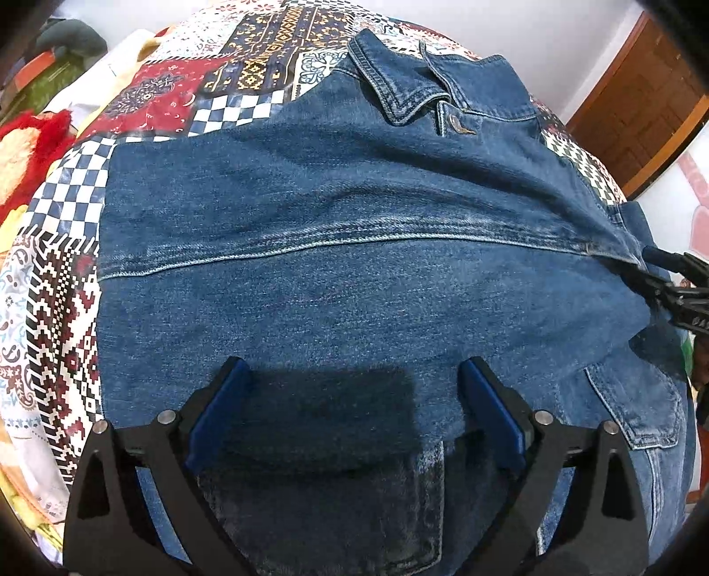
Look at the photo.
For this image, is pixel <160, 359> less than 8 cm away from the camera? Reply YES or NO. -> NO
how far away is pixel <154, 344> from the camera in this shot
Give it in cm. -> 10.1 cm
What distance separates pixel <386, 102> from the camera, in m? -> 0.156 m
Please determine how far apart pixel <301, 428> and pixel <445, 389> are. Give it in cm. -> 6.2 cm
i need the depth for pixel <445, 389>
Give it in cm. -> 10.5 cm
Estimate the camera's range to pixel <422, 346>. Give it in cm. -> 11.3 cm
